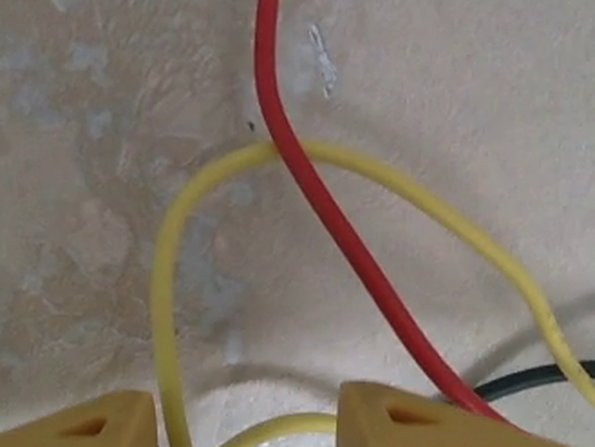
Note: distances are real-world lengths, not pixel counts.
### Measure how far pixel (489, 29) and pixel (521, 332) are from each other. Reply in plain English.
Somewhere around 55 mm.

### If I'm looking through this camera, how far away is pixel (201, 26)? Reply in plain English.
Roughly 108 mm from the viewpoint.

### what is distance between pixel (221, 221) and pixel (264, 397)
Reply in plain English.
Looks like 31 mm.

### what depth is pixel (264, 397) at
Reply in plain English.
It's roughly 123 mm from the lens.

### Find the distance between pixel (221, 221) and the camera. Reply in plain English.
About 115 mm from the camera.

